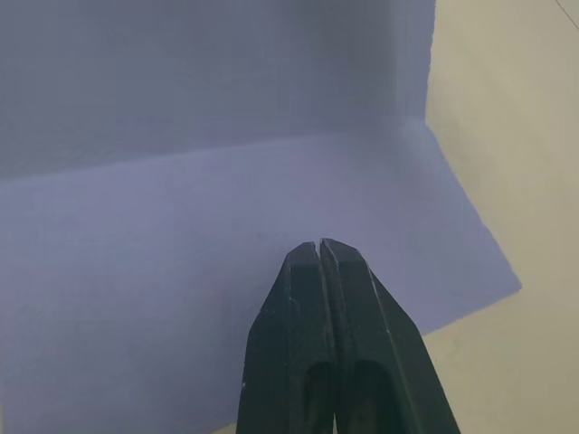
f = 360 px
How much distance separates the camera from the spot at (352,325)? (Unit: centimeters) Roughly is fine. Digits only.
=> 6
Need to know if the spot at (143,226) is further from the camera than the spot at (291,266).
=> Yes.
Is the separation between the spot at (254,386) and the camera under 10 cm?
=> Yes.
